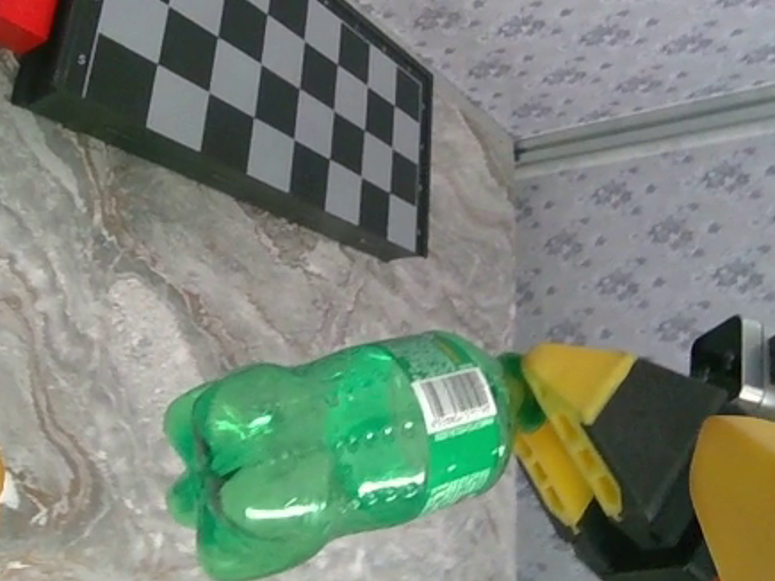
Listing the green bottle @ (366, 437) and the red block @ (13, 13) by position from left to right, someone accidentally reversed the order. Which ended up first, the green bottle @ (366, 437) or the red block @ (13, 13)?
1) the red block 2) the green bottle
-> 2) the green bottle
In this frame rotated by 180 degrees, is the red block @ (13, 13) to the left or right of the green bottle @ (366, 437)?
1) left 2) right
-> 2) right
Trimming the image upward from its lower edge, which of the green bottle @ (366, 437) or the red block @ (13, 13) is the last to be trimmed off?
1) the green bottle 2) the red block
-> 2) the red block
